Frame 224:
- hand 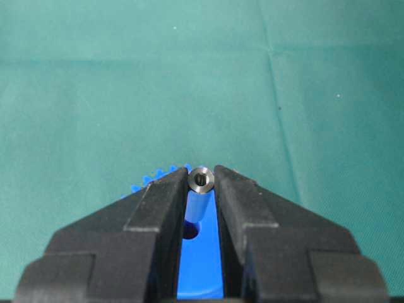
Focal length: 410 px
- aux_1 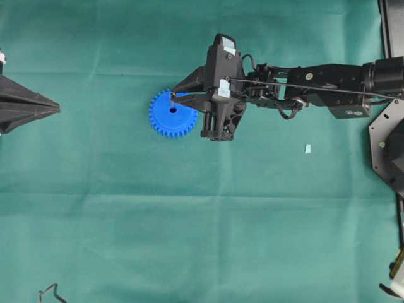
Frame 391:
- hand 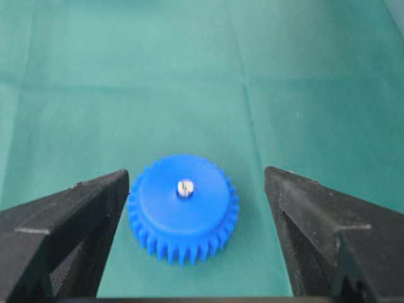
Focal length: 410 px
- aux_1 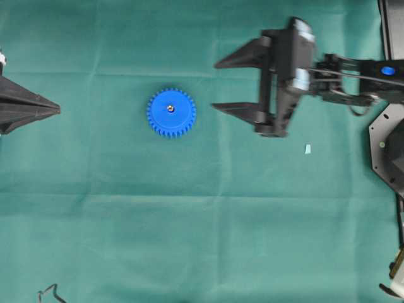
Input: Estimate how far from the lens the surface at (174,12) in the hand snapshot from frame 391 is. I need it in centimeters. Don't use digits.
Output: forty-nine centimetres
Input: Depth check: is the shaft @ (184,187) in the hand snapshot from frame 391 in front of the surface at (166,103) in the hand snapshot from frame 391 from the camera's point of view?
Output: yes
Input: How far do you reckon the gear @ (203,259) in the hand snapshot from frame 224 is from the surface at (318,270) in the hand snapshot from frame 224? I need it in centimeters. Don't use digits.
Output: fourteen centimetres
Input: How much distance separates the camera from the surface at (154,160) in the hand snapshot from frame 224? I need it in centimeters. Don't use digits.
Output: twenty-eight centimetres
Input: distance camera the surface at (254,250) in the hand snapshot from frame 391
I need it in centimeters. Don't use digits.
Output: thirty-four centimetres
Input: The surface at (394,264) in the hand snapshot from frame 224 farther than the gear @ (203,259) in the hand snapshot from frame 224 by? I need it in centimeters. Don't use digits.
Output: four centimetres
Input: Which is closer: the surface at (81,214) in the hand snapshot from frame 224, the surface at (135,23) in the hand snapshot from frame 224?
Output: the surface at (81,214) in the hand snapshot from frame 224
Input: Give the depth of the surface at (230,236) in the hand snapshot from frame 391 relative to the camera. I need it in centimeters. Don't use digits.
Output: thirty-four centimetres
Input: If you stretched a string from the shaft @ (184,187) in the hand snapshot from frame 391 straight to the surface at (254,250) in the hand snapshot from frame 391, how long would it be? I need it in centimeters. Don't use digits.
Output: eight centimetres
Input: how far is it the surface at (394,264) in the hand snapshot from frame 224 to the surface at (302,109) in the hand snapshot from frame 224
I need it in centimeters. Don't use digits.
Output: twelve centimetres
